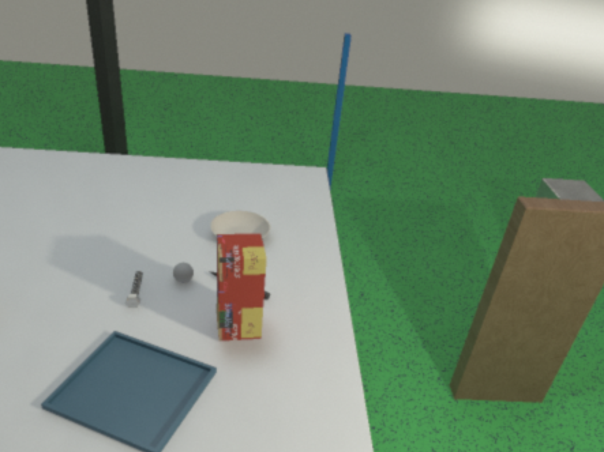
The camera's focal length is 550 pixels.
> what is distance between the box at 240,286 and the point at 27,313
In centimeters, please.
about 42.2 cm
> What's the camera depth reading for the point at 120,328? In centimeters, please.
about 99.5 cm
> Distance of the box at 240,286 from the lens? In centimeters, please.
about 93.2 cm
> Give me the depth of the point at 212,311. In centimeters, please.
about 106.1 cm
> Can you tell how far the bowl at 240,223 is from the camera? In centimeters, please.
about 133.1 cm
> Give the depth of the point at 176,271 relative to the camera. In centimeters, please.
about 110.3 cm
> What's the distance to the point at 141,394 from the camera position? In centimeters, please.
about 86.8 cm
